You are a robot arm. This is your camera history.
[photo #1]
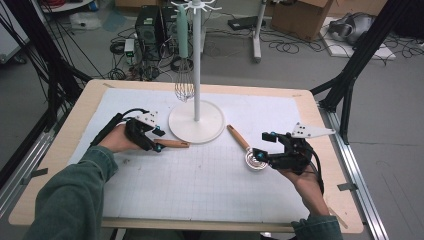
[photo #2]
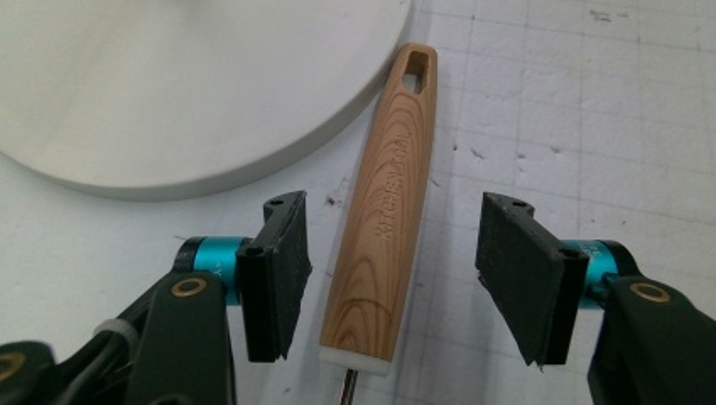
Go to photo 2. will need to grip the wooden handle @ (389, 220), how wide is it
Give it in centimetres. 2.3 centimetres
